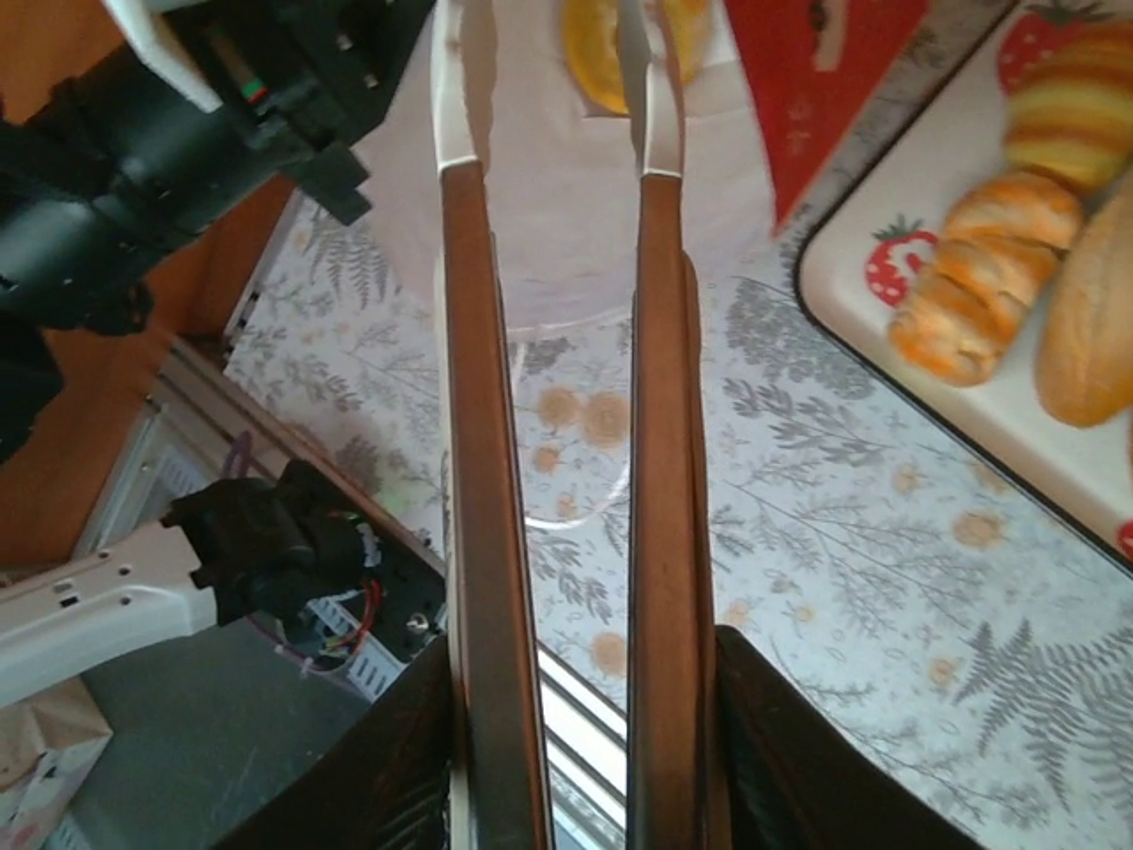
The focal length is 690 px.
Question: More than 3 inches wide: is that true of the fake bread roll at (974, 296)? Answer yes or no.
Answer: no

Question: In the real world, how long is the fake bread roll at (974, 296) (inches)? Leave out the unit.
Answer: 4.3

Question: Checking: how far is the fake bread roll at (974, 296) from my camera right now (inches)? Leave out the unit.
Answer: 13.7

